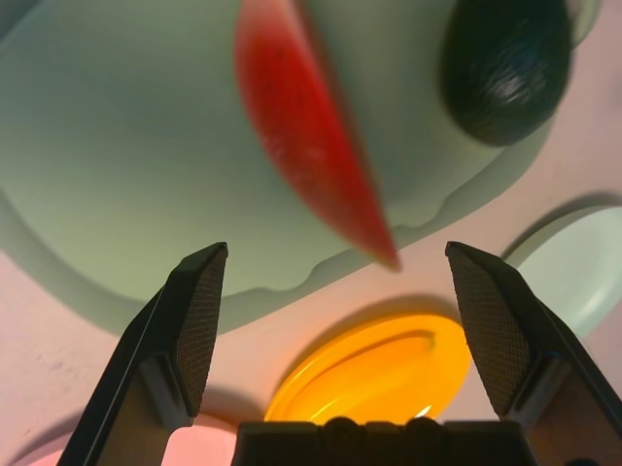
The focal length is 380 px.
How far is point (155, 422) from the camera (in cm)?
8.1
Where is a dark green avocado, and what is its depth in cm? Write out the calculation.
Location: (506, 48)
Endpoints: (440, 73), (569, 73)
Apparent size = 569 − 440 = 129 px
Physical size ≈ 6.4 cm
Distance from the camera = focal length × physical size / apparent size = 380 × 6.4 / 129 = 18.9 cm
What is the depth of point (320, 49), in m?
0.168
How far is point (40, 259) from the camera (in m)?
0.182
